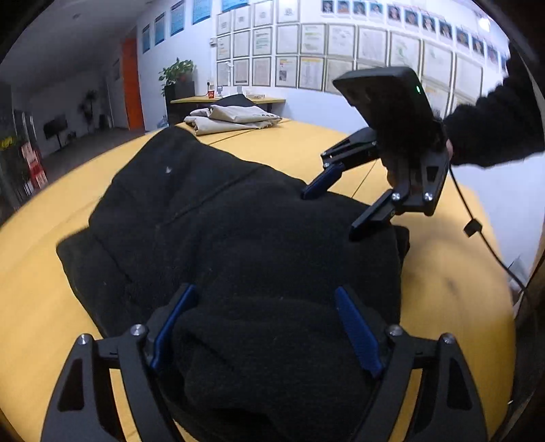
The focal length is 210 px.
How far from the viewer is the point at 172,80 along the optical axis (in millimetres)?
1873

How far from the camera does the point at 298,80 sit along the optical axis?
138.4cm

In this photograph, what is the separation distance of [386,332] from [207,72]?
8.845 feet

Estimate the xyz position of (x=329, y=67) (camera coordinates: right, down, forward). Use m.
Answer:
(0.484, -1.264, 1.170)

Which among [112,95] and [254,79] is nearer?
[254,79]

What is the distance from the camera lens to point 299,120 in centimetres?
160.6

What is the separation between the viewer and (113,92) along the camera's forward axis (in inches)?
134.41

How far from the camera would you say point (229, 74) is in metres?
1.71

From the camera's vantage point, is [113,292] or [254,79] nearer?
[113,292]

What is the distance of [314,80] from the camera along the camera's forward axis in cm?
131.1

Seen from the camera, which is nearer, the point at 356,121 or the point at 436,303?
the point at 436,303

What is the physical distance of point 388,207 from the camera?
6.20 inches

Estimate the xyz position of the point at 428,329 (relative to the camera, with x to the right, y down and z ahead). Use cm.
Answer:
(16.6, 10.0, 14.7)

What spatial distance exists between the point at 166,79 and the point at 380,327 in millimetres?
3152

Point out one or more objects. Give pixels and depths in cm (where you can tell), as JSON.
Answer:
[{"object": "black fleece garment", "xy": [218, 231]}, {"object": "yellow table", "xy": [41, 306]}, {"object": "folded beige garment", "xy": [232, 119], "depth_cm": 58.5}, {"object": "black cable", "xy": [472, 227]}]

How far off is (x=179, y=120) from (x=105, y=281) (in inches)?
103.64

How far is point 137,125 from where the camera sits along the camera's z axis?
3658mm

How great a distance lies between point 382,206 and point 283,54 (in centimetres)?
188.2
